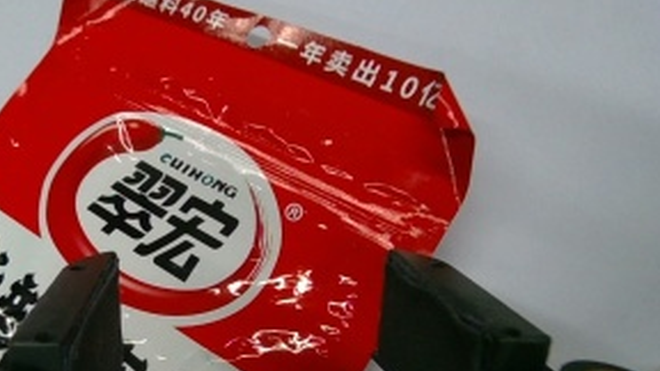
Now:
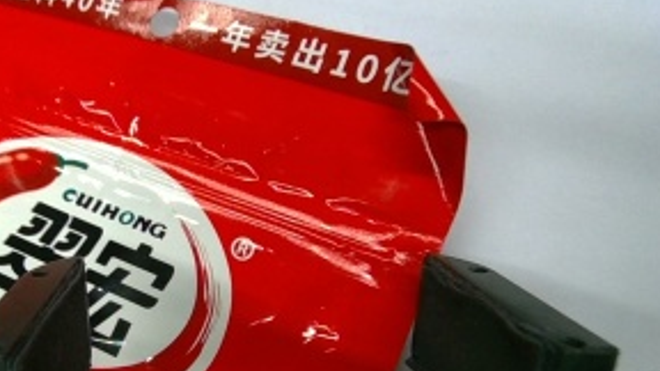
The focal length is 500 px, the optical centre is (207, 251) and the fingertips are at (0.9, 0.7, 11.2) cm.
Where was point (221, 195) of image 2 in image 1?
[283, 171]
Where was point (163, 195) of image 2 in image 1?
[238, 166]
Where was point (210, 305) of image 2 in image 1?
[263, 251]
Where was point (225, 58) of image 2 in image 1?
[301, 68]
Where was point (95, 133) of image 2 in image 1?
[192, 115]
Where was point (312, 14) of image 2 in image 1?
[374, 42]
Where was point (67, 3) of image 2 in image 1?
[184, 14]
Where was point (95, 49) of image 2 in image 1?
[201, 51]
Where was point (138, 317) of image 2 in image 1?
[206, 254]
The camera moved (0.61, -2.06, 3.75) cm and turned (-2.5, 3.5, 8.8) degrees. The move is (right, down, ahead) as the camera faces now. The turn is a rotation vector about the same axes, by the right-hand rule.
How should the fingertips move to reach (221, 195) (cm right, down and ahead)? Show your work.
Same point in image 1: (283, 171)
Lens distortion: small
With the camera's turn undone = (283, 171) rotated by (2.5, -3.5, -8.8) degrees = (238, 141)
Shift in y = 141 - 195 = -54 px
Pixels from centre = 141 - 251 = -110 px
Depth = (focal length · move down - pixels from centre · move ahead) / shift = (500 · (-2.06) - (-110) · 3.75) / (-54) = (-1030 - (-412.5)) / (-54) = -617.5 / (-54) = 11.4 cm
Right of the camera = (x - centre x) · depth / focal length = (221 - 207) · 11.4 / 500 = 0.3 cm
Down from the camera = (y - centre y) · depth / focal length = (195 - 251) · 11.4 / 500 = -1.3 cm
From the fingertips = (right, down, depth) - fingertips = (0.3, -1.3, 11.4) - (0.9, 0.7, 11.2) = (-0.6, -2.0, 0.2) cm
Would closing now pinch that exact spot? maybe
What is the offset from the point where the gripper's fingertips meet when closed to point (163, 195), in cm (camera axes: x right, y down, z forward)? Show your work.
Same point in image 1: (238, 166)
Lens distortion: small
With the camera's turn undone = (238, 166) rotated by (2.5, -3.5, -8.8) degrees = (193, 142)
Shift in y = 142 - 195 = -53 px
Pixels from centre = 142 - 251 = -109 px
Depth = (focal length · move down - pixels from centre · move ahead) / shift = (500 · (-2.06) - (-109) · 3.75) / (-53) = (-1030 - (-408.75)) / (-53) = -621.25 / (-53) = 11.7 cm
Right of the camera = (x - centre x) · depth / focal length = (163 - 207) · 11.7 / 500 = -1.0 cm
Down from the camera = (y - centre y) · depth / focal length = (195 - 251) · 11.7 / 500 = -1.3 cm
From the fingertips = (right, down, depth) - fingertips = (-1.0, -1.3, 11.7) - (0.9, 0.7, 11.2) = (-1.9, -2.0, 0.5) cm
Would closing now pinch that exact spot? maybe
